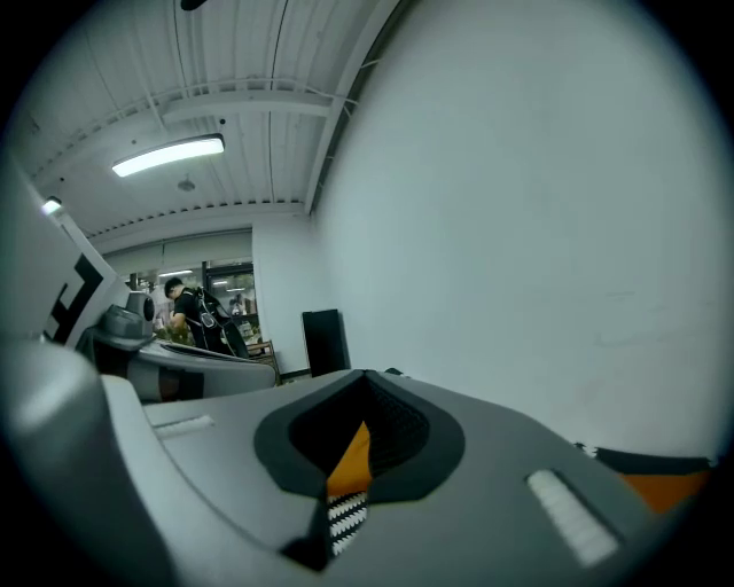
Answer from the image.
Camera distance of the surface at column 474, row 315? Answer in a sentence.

The distance between the lens and the surface at column 474, row 315 is 20.5 in.

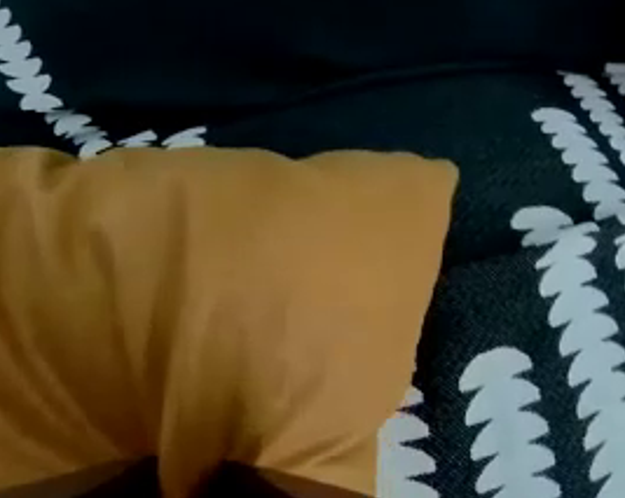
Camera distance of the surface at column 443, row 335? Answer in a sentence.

The distance between the lens and the surface at column 443, row 335 is 8.3 in.

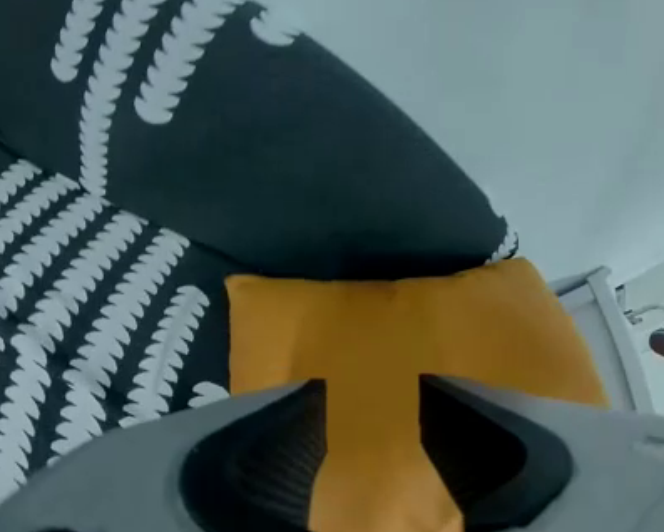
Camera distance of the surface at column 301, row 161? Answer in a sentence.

The distance between the lens and the surface at column 301, row 161 is 10.9 in.

